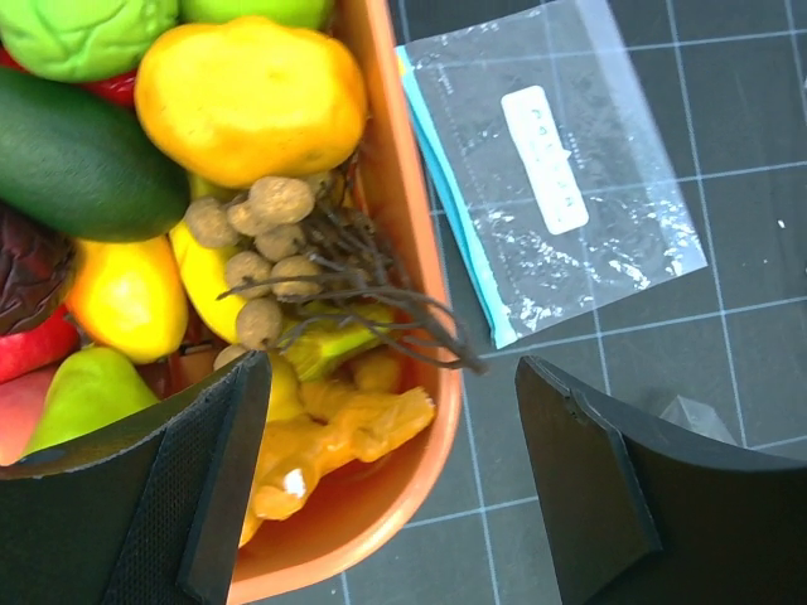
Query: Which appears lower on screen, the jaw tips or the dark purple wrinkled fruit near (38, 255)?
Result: the jaw tips
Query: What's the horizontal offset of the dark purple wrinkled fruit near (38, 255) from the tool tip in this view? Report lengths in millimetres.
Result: 145 left
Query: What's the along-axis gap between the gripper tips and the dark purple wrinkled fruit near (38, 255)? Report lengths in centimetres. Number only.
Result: 6.3
